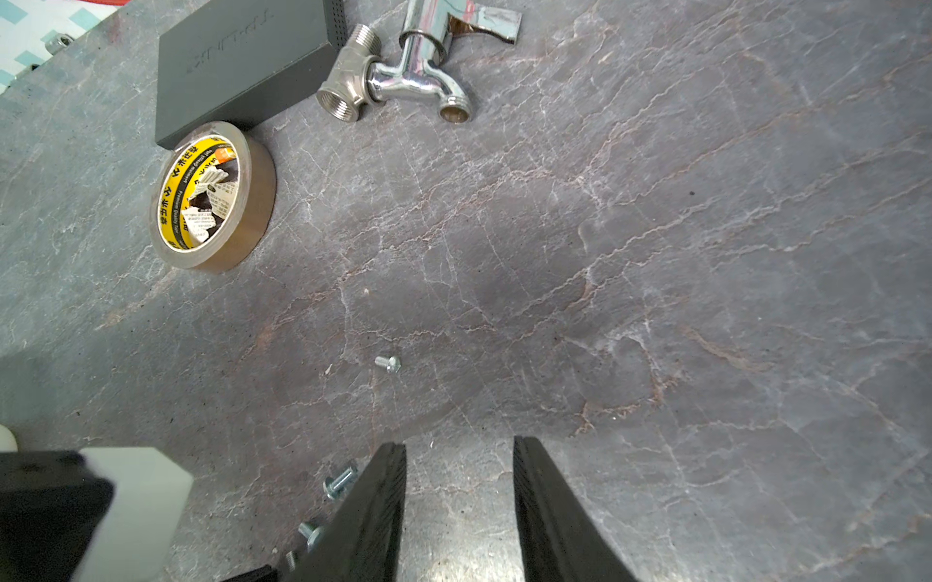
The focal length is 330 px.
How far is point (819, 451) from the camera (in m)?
0.119
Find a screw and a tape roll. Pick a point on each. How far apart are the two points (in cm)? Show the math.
Screw: at (335, 486), depth ≈ 17.1 cm
Tape roll: at (218, 152), depth ≈ 24.2 cm
Difference across the image ≈ 22.1 cm
Depth difference = 24.2 - 17.1 = 7.1 cm
Straight-line distance = √(difference across the image² + depth difference²) = √(22.1² + 7.1²) = 23.2 cm
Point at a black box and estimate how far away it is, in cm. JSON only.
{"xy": [247, 57], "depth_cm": 23.3}
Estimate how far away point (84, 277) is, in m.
0.292
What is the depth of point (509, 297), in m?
0.165
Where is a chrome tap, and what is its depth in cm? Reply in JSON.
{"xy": [364, 81], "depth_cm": 19.7}
